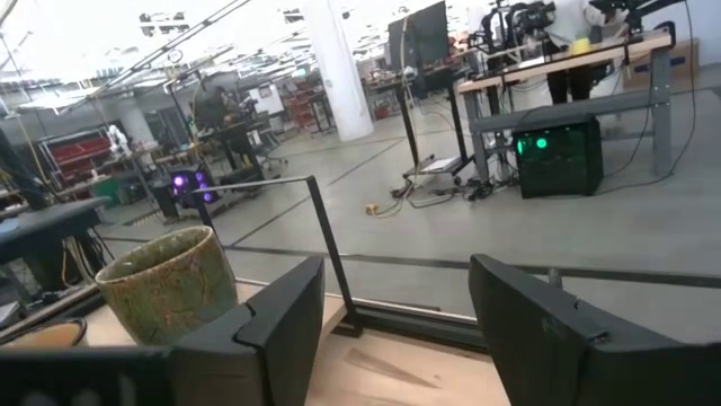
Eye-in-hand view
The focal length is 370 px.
Which is the closer of the two, the olive mug @ (170, 285) or the surface at (702, 71)? Answer: olive mug @ (170, 285)
From the camera's point of view, is the surface at (105, 71) or the surface at (500, 234) farther away? Answer: surface at (105, 71)
What is the depth value of the surface at (435, 55) (m)? Number only. Answer: 2.93
Say whether the surface at (532, 261) sits closer to the lens than the surface at (83, 96) does. (Y/N) Answer: Y
At what distance from the camera does the surface at (403, 284) appear (m)? Number only. Answer: 2.03
